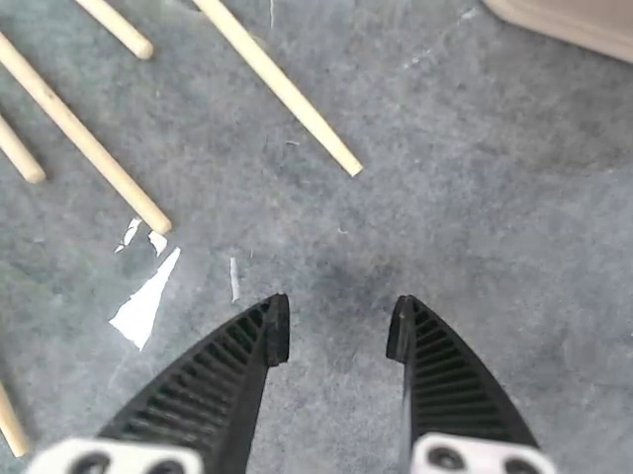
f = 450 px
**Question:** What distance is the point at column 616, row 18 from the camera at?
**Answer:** Approximately 12 centimetres.

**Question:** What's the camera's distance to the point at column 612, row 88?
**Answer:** Approximately 13 centimetres.

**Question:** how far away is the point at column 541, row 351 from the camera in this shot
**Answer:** Approximately 15 centimetres.

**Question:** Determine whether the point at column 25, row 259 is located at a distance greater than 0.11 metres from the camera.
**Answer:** Yep.

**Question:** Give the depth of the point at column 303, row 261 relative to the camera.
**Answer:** Approximately 14 centimetres.

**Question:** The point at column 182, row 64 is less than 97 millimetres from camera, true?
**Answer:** Nope.

